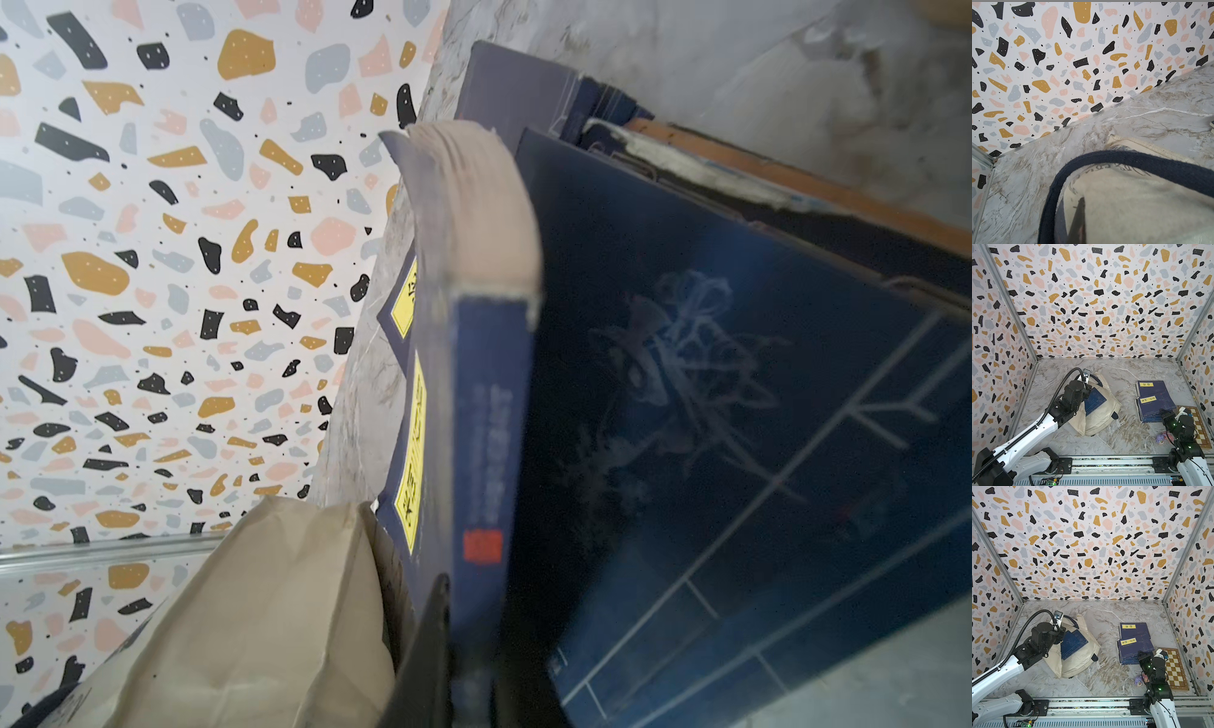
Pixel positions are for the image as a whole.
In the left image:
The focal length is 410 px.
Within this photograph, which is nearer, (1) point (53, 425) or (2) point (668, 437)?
(2) point (668, 437)

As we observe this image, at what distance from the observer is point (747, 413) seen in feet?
0.27

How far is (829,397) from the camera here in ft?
0.23

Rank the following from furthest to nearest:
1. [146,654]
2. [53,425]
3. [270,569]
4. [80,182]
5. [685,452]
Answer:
[53,425], [80,182], [270,569], [146,654], [685,452]

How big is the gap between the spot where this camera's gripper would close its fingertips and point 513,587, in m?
0.06

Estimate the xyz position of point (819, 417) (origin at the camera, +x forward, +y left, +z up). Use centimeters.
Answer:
(7.2, -5.7, -0.8)

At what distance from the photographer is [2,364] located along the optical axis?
1.733 ft

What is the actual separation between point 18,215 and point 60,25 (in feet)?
0.67

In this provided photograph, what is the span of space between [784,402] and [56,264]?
2.369 ft

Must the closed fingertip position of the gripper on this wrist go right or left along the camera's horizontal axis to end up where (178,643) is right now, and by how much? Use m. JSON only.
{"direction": "left", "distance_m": 0.221}

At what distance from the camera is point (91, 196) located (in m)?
0.46

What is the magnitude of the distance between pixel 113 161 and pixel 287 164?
0.18m

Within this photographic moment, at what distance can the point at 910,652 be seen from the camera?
108 millimetres

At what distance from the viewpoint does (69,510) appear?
702 mm

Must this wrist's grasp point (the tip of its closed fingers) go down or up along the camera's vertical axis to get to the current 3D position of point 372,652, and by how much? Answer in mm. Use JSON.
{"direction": "down", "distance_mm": 158}

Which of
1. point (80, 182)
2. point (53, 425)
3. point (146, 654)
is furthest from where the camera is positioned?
point (53, 425)

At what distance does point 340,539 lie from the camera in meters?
0.41

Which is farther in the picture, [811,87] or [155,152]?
[155,152]

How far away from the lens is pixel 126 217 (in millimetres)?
480

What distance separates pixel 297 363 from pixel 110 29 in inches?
17.01

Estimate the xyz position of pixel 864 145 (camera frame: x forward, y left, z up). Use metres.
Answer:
(0.125, -0.112, 0.061)

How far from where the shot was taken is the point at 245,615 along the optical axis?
1.048ft

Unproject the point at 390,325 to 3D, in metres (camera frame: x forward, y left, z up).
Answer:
(0.304, 0.072, 0.027)

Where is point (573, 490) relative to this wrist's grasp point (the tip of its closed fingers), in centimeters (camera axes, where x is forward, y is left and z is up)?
(2.8, -2.8, 1.5)

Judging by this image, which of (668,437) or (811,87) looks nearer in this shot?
(668,437)

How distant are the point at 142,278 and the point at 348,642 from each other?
1.686 ft
